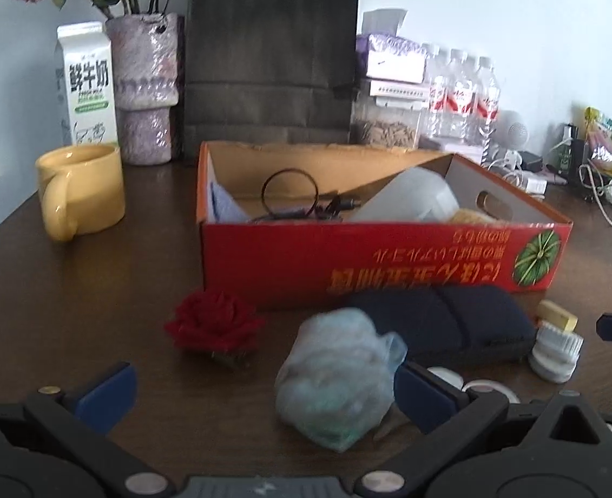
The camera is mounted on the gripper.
Pixel 539,110 — depth?
A. 131.3 cm
B. 75.5 cm
C. 43.4 cm
D. 228.3 cm

B

From the camera, how far is pixel 48,49?
A. 28.7 cm
B. 55.9 cm
C. 14.7 cm

B

please estimate depth for pixel 48,399
A. 3.6 cm
B. 34.7 cm
C. 16.2 cm
D. 7.6 cm

D

